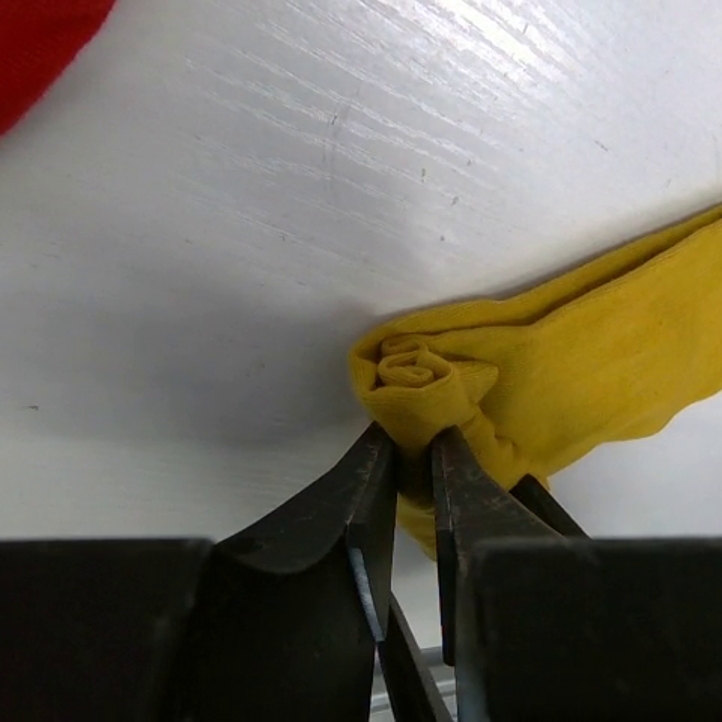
Operator: Suppose someone nudged the red sock @ 14,45 closer to the gripper. In the camera's view, would it shift left or right?
Robot: Right
Operator: Starting a slow downward pan at the top of the picture, which would a viewer see before the other: the yellow sock @ 588,360 or the red sock @ 14,45?
Robot: The red sock
Operator: Does the red sock @ 14,45 fail to be nearer the camera than the yellow sock @ 588,360?
Robot: No
Operator: Tapping the red sock @ 14,45 on its right side as the camera sees it: will that move the red sock @ 14,45 away from the yellow sock @ 588,360?
Robot: Yes
Operator: To tow the yellow sock @ 588,360 toward the nearer side edge of the picture, do you pull it left?
Robot: No
